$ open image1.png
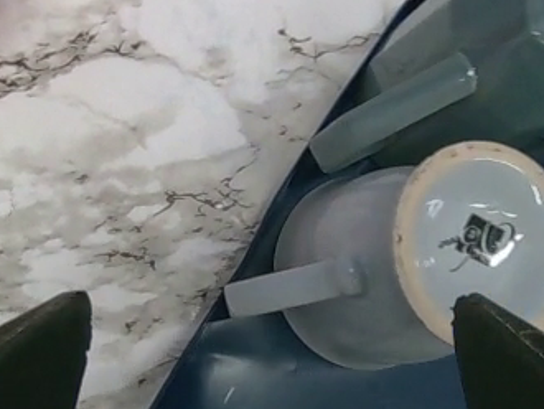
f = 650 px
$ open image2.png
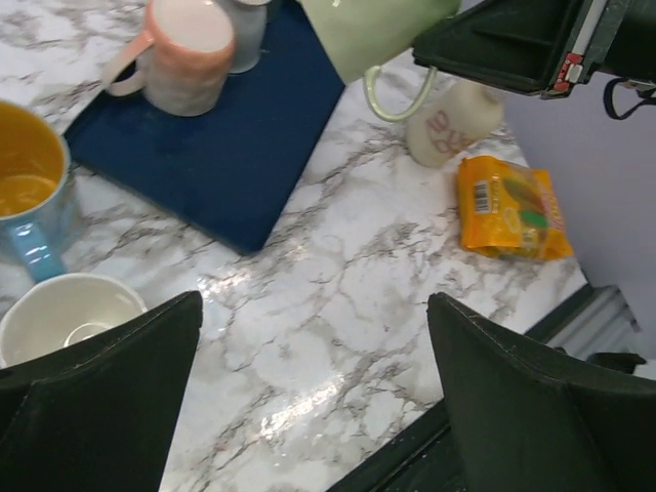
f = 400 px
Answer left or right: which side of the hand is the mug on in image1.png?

right

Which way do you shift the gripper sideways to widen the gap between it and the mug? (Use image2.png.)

right

